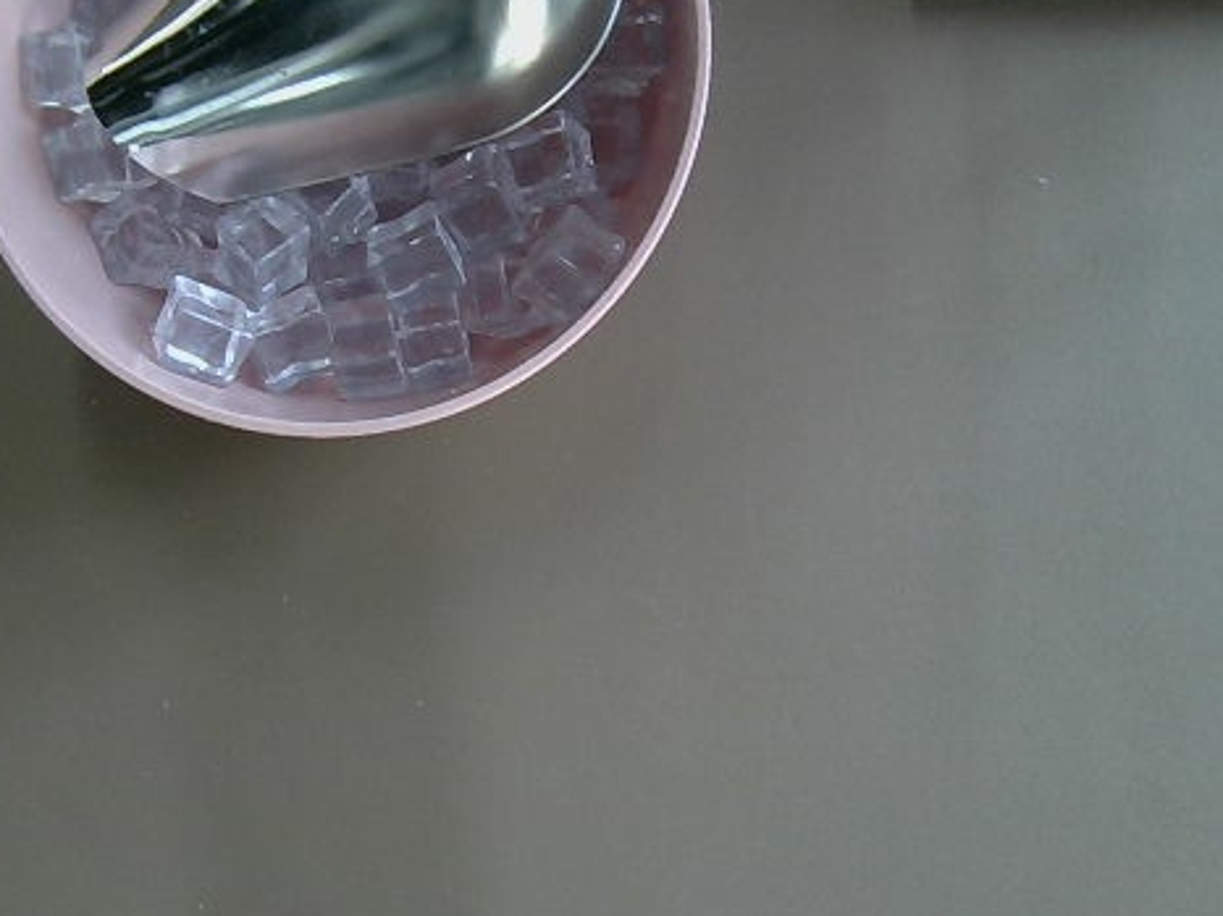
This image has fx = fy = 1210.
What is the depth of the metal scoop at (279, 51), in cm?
34.4
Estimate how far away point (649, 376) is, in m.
0.413
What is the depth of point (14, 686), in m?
0.423
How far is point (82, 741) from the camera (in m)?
0.421
